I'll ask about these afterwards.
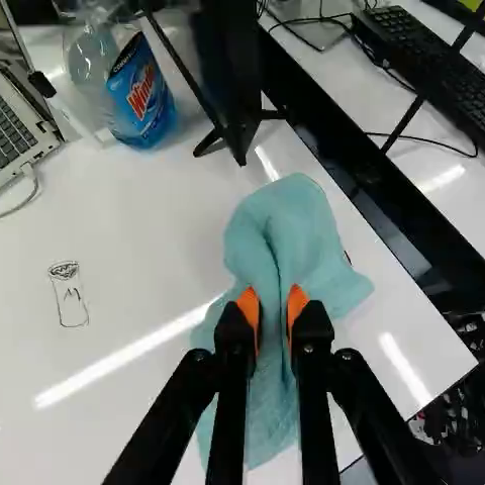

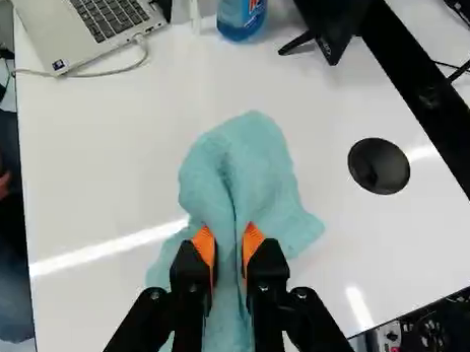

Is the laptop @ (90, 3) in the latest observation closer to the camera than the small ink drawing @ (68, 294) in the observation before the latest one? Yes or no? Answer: no
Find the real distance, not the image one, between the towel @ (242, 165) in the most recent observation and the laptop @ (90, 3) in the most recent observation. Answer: 505 mm
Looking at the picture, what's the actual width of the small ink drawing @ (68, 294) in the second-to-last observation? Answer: 33 mm
